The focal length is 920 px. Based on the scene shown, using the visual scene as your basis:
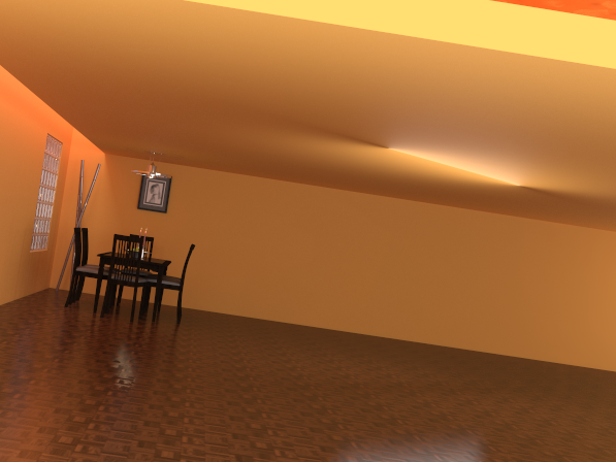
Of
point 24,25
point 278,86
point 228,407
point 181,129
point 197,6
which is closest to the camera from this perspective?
point 197,6

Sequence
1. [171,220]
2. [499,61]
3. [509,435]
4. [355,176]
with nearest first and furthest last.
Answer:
[499,61] < [509,435] < [355,176] < [171,220]

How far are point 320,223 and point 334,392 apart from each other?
523 cm

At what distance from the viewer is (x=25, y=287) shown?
30.4 feet

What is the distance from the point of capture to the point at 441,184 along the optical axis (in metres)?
8.66

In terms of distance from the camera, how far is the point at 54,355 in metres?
5.80

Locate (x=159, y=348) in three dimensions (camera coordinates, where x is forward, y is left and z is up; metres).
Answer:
(6.99, 1.15, -0.91)

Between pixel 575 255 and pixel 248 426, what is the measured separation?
314 inches

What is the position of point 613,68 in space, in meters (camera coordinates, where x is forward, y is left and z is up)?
(3.34, -1.07, 0.57)

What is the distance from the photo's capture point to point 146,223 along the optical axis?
1103 cm

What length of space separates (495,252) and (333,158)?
4435 millimetres

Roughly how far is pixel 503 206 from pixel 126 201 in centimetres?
440

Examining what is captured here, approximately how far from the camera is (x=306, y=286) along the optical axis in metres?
11.3

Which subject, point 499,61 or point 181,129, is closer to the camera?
point 499,61

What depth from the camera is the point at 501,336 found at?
11.5m

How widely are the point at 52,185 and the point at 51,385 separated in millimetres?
5673

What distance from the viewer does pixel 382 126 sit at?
5.51 metres

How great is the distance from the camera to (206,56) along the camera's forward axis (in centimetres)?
410

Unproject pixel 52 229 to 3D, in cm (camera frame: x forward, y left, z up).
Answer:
(1044, 297, 2)

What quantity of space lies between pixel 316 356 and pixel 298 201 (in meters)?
3.44

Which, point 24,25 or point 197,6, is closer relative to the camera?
point 197,6

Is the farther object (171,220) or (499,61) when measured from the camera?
(171,220)

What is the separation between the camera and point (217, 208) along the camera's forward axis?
11130 millimetres
